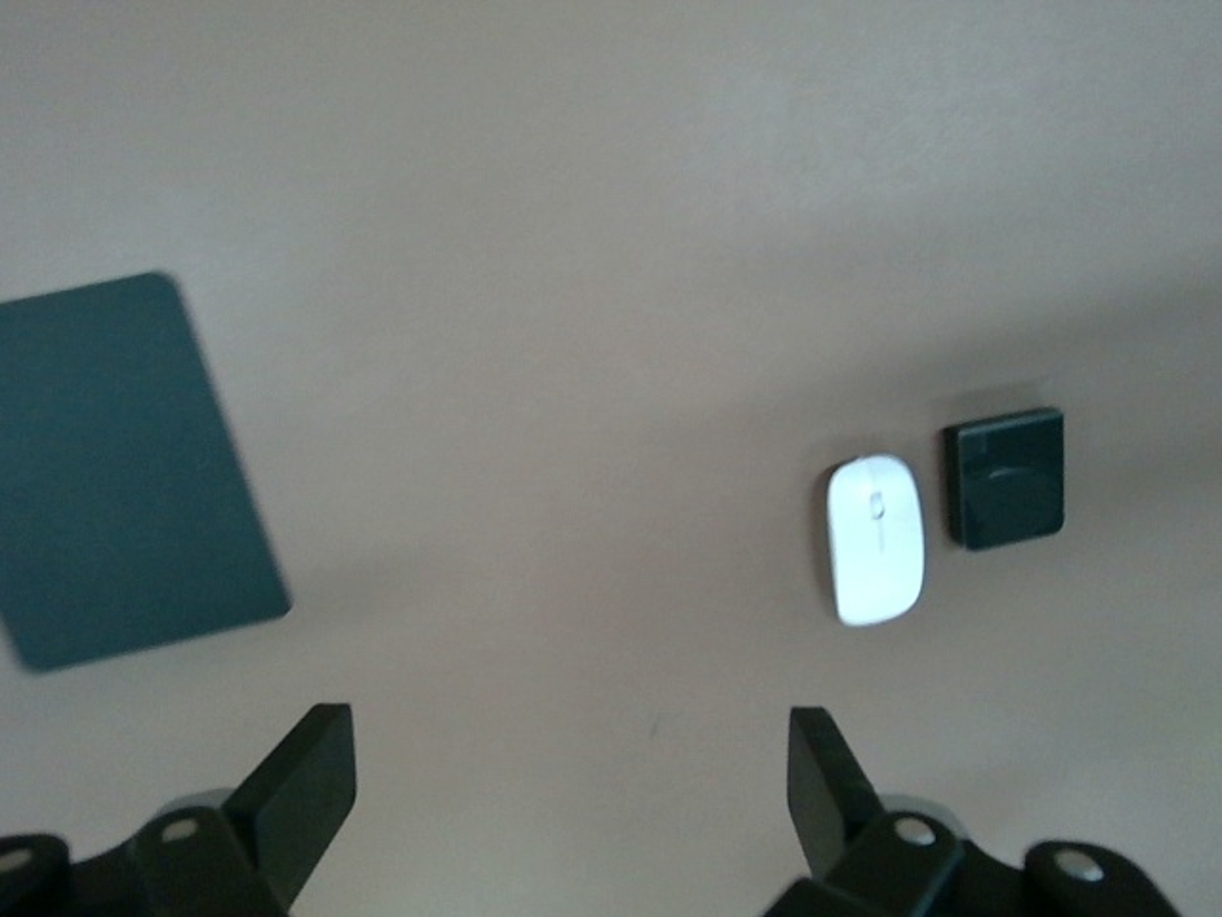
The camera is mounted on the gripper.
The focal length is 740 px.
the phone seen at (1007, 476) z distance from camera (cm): 46.8
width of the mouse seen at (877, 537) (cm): 6.1
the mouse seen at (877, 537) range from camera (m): 0.458
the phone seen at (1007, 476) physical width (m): 0.076
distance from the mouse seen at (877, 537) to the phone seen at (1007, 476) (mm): 95
